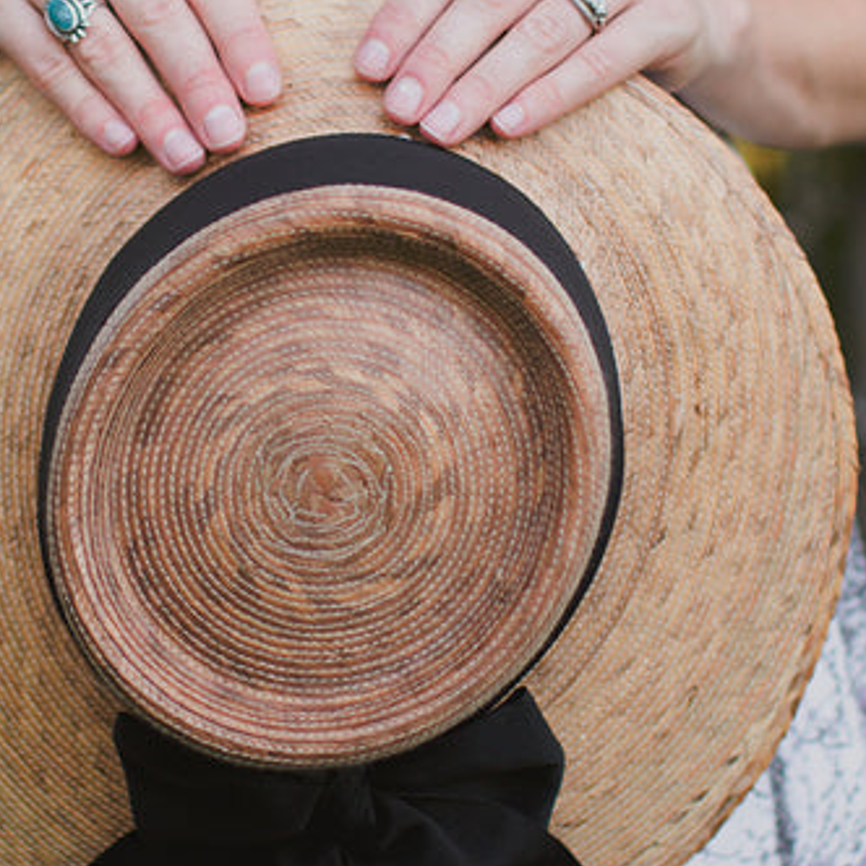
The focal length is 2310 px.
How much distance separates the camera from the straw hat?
About 73.5 centimeters.

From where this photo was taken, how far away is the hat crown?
About 73.2 centimeters.

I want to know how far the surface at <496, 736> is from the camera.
About 75.9 centimeters.

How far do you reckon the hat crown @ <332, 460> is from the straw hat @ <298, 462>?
About 1.1 centimeters.

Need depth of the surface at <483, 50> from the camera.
About 75.2 centimeters.

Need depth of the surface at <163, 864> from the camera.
About 77.3 centimeters.

